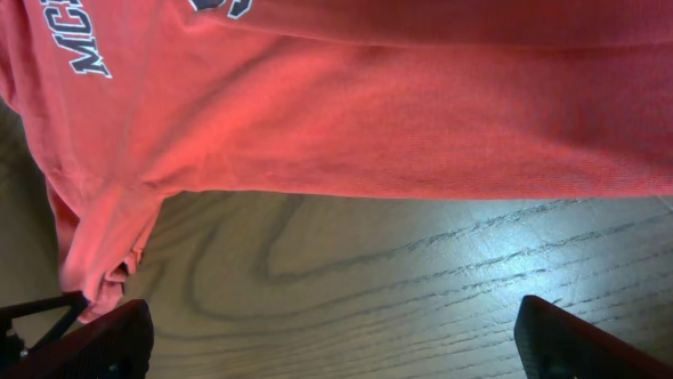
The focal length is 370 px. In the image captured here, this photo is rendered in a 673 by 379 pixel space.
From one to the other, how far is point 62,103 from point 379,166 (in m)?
0.288

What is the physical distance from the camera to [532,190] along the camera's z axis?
15.1 cm

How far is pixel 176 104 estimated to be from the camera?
0.237m

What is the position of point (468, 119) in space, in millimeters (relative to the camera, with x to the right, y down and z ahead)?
(55, -29, 155)

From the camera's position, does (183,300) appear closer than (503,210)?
No

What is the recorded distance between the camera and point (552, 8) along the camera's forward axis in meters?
0.131

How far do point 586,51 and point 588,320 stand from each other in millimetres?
108

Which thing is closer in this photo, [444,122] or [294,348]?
[444,122]

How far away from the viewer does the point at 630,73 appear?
0.126 m

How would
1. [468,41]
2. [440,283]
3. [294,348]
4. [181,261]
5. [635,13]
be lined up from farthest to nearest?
[181,261]
[294,348]
[440,283]
[468,41]
[635,13]

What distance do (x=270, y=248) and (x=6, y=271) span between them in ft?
1.724

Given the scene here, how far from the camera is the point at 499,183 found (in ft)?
0.514

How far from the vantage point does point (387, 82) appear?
0.167 m

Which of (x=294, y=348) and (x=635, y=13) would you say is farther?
(x=294, y=348)

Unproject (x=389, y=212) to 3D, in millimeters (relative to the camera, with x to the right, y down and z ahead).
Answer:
(27, 12, 187)

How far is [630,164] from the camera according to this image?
133mm

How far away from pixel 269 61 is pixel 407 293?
0.143 metres

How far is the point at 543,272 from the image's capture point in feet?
0.522

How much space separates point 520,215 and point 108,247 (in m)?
0.318

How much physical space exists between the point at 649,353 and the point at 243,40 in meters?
0.233

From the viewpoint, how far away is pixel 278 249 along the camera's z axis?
234mm

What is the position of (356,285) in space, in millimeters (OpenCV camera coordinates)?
(11, 55, 212)

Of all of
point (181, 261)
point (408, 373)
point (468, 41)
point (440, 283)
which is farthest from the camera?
point (181, 261)
